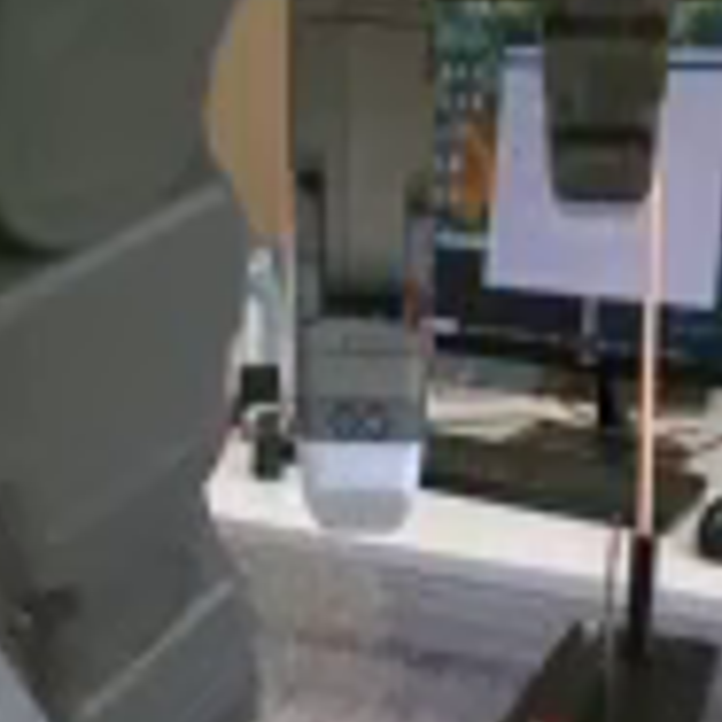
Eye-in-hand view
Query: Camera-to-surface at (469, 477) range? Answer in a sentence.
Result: The depth at the surface at (469, 477) is 40.2 inches.
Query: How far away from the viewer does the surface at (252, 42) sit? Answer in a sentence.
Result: Looking through the camera, the surface at (252, 42) is about 123.9 inches away.
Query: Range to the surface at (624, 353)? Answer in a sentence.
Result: From the lens, the surface at (624, 353) is about 44.8 inches away.
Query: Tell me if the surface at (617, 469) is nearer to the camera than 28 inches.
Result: no
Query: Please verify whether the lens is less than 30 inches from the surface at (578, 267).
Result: no
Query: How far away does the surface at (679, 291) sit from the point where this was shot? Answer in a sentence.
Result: The range from the camera to the surface at (679, 291) is 43.8 inches.
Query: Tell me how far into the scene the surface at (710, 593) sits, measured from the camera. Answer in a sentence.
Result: Measured from the camera, the surface at (710, 593) is 30.4 inches away.
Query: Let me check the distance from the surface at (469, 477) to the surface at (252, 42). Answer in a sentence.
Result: A string stretched from the surface at (469, 477) to the surface at (252, 42) would measure 89.9 inches.
